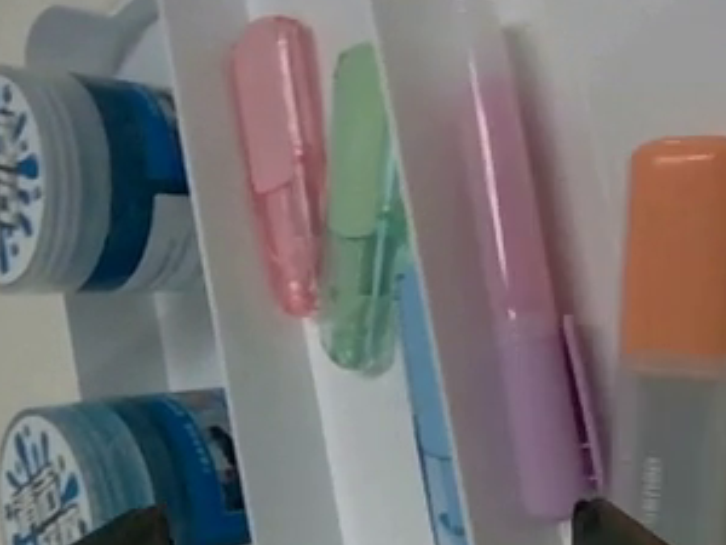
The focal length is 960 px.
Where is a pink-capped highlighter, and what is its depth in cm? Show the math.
Location: (272, 66)
Opposite edges: (268, 17), (298, 316)
Span in pixels = sqrt((298 - 268)^2 + (316 - 17)^2) = 301 px
True span ≈ 8.5 cm
Distance from the camera = focal length * true span / span in pixels = 960 * 8.5 / 301 = 27.1 cm
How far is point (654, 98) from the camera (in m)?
0.201
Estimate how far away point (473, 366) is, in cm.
21.4
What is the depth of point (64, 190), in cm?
25.3
